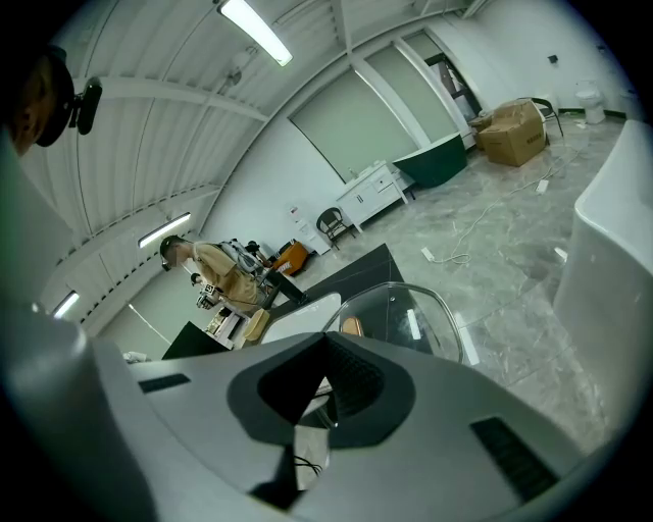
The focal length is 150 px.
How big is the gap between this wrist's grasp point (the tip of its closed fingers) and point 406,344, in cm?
20.0

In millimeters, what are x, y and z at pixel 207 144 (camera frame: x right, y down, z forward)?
(-1960, -1867, 1802)

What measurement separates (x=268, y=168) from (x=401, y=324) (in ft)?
11.818

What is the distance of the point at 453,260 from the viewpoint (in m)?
1.049

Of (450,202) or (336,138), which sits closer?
(450,202)

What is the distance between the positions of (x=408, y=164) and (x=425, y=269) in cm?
174.4

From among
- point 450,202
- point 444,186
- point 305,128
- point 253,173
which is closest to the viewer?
point 450,202

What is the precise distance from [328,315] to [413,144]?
337.6 centimetres

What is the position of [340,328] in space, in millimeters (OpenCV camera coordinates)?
(32, 172, 350)

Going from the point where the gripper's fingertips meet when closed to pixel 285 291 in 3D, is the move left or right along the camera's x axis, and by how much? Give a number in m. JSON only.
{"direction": "left", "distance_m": 0.158}

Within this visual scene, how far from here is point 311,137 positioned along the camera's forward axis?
253.3 cm

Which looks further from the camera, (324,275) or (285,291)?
(324,275)

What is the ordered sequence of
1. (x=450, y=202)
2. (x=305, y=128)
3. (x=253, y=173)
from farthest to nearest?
(x=253, y=173) → (x=305, y=128) → (x=450, y=202)

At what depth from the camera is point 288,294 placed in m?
0.598

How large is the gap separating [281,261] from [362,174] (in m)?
2.431

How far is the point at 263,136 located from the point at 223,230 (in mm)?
2731

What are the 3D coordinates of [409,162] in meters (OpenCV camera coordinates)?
(1.238, -1.423, 1.929)

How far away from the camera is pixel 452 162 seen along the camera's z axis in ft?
5.795

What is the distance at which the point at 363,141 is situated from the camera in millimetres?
2435

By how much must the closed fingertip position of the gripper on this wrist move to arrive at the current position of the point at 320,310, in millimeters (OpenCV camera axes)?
(-13, 120, 380)

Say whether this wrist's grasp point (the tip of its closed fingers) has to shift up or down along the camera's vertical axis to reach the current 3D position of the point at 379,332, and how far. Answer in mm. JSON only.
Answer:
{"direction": "down", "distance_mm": 92}

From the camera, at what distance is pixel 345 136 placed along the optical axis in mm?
2438

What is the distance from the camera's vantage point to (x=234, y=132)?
205.1cm

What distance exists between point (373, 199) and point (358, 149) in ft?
3.594

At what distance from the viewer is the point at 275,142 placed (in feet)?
8.578

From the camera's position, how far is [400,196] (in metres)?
2.307

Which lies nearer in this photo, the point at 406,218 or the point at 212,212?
the point at 406,218
